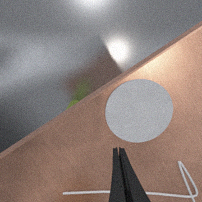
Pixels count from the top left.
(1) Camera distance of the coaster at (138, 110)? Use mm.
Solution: Estimated at 211 millimeters.
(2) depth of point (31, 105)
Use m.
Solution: 1.033 meters or so.
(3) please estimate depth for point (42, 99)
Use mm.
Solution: It's roughly 1023 millimeters from the lens.
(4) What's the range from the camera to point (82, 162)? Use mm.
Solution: The depth is 237 millimeters.
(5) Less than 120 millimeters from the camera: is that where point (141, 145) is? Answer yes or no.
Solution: No
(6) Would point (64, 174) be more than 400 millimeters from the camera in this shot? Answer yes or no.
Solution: No
